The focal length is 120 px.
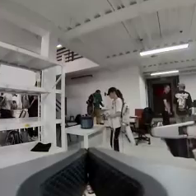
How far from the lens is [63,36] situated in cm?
243.1

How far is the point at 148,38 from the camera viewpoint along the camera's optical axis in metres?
2.97

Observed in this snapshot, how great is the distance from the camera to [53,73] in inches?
84.89

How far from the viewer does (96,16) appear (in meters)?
2.12

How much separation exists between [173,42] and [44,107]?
3.74 m

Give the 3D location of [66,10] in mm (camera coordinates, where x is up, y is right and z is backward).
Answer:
(1568, -535, -1849)

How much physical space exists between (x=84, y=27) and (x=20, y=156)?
2486mm

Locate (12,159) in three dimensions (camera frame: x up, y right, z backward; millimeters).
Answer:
(-708, -926, -1123)

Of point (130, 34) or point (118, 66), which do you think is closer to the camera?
point (130, 34)

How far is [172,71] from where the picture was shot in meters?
4.84

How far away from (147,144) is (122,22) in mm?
3286

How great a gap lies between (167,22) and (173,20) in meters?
0.13

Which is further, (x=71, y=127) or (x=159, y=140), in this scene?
(x=159, y=140)

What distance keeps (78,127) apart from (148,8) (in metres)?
2.58

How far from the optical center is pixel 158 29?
2.53m

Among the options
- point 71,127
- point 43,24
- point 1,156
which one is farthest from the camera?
point 71,127

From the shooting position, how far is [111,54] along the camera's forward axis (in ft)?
13.03

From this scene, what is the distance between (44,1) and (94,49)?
2.15 m

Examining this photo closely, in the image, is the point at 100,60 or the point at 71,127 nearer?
the point at 71,127

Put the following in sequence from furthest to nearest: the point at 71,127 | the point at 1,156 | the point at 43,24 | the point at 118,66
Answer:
the point at 118,66
the point at 71,127
the point at 43,24
the point at 1,156

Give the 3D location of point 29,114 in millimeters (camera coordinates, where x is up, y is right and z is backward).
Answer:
(-558, -2232, -3672)

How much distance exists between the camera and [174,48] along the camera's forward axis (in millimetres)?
2618

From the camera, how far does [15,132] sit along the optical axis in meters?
2.12
